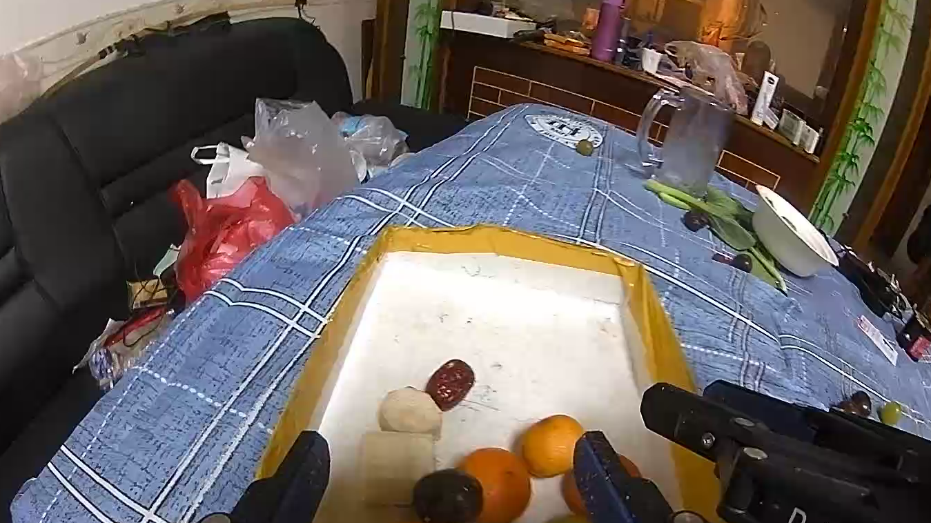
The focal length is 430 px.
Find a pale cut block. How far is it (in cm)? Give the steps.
Location: (394, 459)
Endpoints: (361, 468), (435, 468)
Span in the image = 435 - 361 = 74 px
True span ≈ 3.0 cm
Distance from the camera = focal length · true span / span in the image = 430 · 3.0 / 74 = 17.4 cm
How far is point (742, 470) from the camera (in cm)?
7.9
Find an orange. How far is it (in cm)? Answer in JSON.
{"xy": [502, 475], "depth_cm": 16.9}
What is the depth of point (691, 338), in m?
0.286
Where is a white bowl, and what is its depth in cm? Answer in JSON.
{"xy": [797, 244], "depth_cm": 36.5}
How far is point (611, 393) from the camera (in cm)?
24.5
